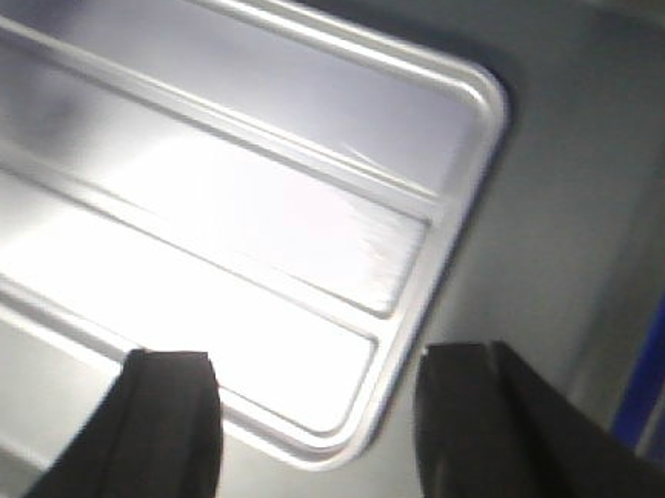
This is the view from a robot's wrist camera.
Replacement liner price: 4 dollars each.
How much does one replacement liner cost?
4 dollars
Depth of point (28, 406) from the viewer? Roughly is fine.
11 in
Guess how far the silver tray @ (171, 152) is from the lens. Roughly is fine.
11 in
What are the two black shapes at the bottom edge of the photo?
The gripper's fingers
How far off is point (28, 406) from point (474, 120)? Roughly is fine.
7 in
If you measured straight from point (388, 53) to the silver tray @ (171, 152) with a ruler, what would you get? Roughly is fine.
4 in
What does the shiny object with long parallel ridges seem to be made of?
It seems to be made of metal.
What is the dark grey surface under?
The dark grey surface is under the silver tray.
